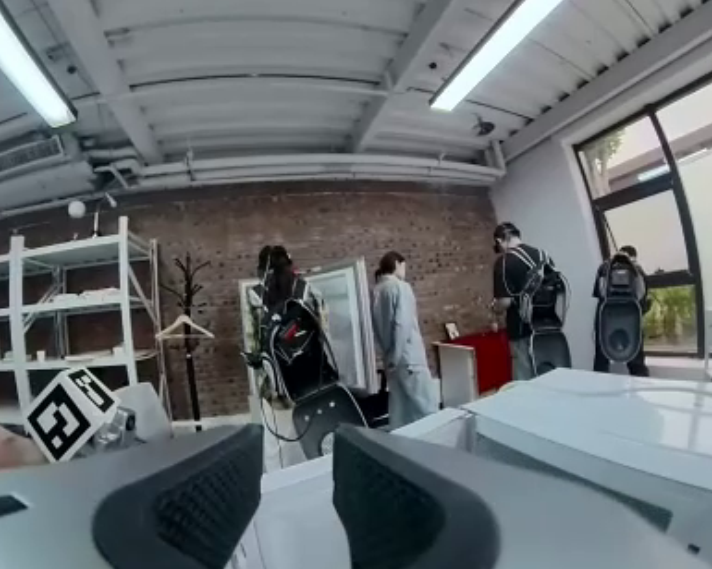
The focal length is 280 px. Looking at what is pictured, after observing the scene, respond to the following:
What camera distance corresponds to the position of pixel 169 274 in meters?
2.162

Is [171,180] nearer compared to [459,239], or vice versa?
[171,180]

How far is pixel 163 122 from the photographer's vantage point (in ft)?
5.955

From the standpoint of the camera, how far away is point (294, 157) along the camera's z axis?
2.241m

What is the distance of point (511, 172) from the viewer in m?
3.172

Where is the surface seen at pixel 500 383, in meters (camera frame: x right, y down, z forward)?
(1.357, 0.898, 2.442)

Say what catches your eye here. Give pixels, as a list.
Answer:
- door (265, 562)

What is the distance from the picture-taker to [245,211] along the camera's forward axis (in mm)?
2469

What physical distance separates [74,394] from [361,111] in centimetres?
273.5

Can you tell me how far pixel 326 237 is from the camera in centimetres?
270.0

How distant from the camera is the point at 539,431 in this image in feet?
0.881

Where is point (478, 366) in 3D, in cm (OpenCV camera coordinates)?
(108.9, 71.3, 238.0)

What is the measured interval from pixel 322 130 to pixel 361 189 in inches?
28.69

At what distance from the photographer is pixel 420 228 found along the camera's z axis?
120.87 inches

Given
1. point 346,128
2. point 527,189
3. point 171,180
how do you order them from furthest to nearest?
point 527,189, point 346,128, point 171,180

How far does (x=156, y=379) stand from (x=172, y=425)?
0.611m

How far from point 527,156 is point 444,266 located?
1.652m

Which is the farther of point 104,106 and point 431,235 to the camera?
point 431,235
